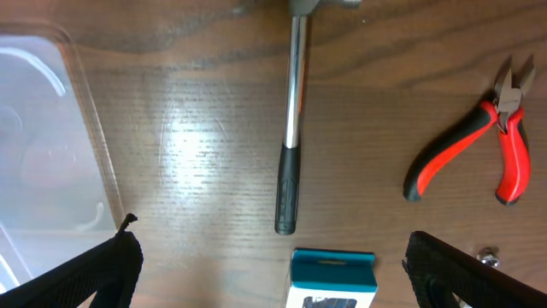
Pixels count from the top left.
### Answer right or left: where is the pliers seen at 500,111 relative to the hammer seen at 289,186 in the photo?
right

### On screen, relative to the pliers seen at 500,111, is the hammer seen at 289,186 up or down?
down

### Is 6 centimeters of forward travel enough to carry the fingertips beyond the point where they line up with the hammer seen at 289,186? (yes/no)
no

